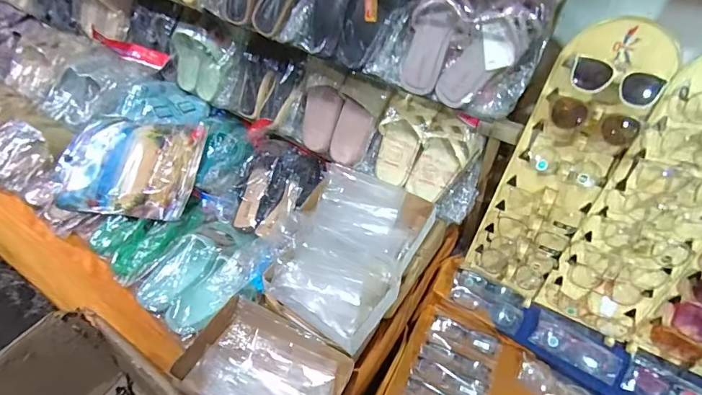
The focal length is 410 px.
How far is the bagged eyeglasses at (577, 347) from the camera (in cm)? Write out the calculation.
Edges: (537, 324), (622, 369)
Actual size ≈ 18.3 cm
Size in pixels = √((622 − 537)² + (369 − 324)²) = 96 px
Distance from the camera = focal length × actual size ÷ size in pixels = 410 × 18.3 ÷ 96 = 78.2 cm
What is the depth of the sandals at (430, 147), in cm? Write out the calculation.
Edges: (385, 110), (480, 153)
Actual size ≈ 21.3 cm
Size in pixels = √((480 − 385)² + (153 − 110)²) = 104 px
Distance from the camera = focal length × actual size ÷ size in pixels = 410 × 21.3 ÷ 104 = 84.0 cm
